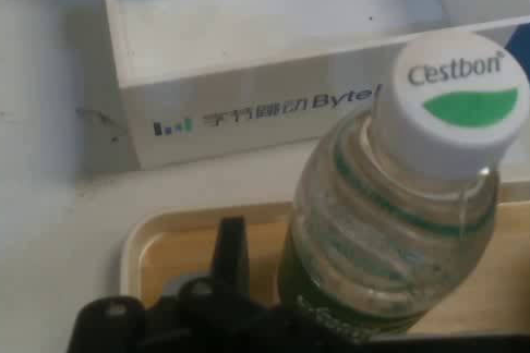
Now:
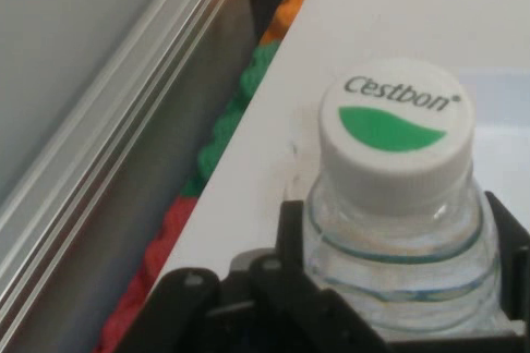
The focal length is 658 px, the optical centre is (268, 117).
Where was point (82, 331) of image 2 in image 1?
out of view
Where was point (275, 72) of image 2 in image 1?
out of view
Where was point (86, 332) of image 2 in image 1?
out of view
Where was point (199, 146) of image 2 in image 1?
out of view
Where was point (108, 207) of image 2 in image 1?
out of view
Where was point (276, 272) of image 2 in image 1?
on the gripper
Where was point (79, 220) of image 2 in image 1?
out of view
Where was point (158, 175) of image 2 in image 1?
out of view
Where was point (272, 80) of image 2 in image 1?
out of view
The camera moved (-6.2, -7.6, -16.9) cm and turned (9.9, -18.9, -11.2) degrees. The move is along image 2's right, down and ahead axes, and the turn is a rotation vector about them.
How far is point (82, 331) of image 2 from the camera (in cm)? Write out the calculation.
Same point in image 1: out of view, so can't triangulate
Depth by eye ≈ 87.3 cm
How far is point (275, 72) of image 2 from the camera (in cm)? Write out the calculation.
Same point in image 1: out of view, so can't triangulate
Depth by eye ≈ 67.8 cm
